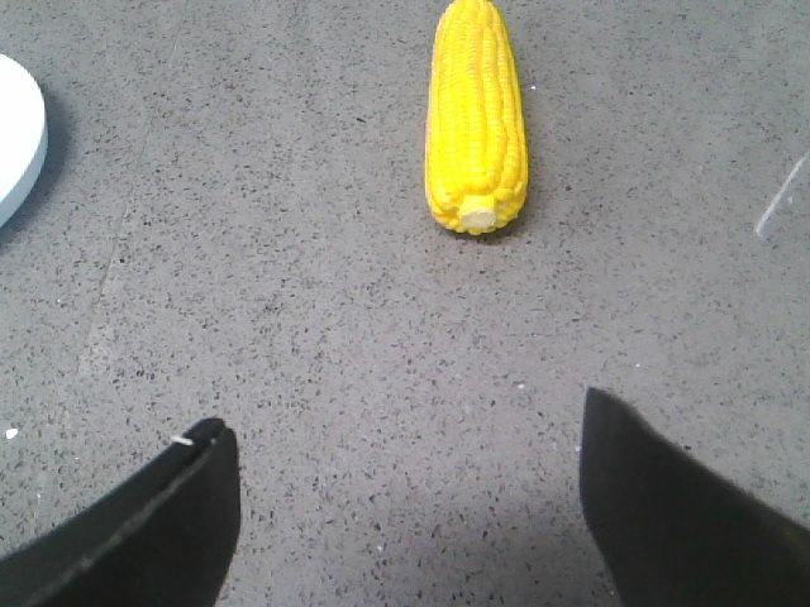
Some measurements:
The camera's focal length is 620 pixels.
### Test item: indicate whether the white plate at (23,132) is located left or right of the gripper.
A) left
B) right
A)

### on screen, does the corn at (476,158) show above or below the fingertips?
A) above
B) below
A)

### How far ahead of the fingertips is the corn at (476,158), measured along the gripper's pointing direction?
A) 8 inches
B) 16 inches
A)

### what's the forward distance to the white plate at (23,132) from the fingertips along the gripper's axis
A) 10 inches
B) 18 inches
A)

